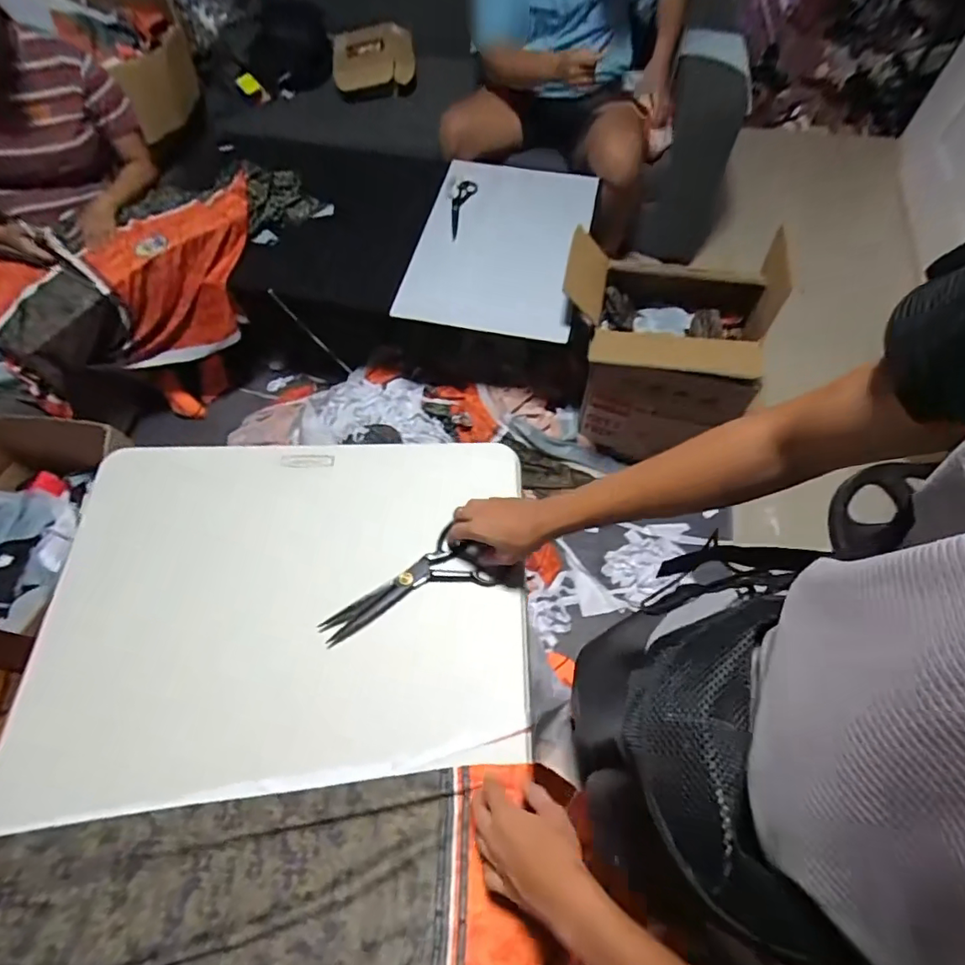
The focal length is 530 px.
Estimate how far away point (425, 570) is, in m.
0.65
